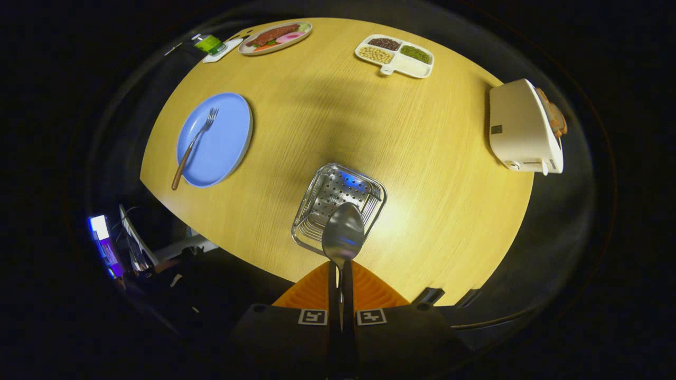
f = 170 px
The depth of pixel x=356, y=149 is 268 mm.
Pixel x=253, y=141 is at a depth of 270 mm.
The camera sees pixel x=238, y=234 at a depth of 296 mm.
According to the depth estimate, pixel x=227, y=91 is 253 mm from the camera.
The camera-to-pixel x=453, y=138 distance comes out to 254 mm.
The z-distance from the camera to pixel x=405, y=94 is 248 mm.
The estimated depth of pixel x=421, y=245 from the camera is 289 mm.
